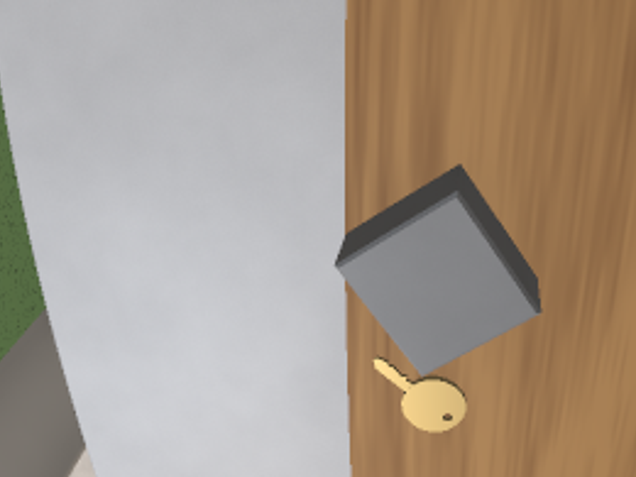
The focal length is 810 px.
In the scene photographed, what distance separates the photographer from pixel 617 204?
275 millimetres

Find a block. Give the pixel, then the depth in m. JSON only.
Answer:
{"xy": [439, 272], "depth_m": 0.267}

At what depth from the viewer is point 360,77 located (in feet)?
0.901

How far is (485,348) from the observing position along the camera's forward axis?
1.014 feet

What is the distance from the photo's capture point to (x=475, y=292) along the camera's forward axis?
267 millimetres

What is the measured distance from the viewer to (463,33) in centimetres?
26.2
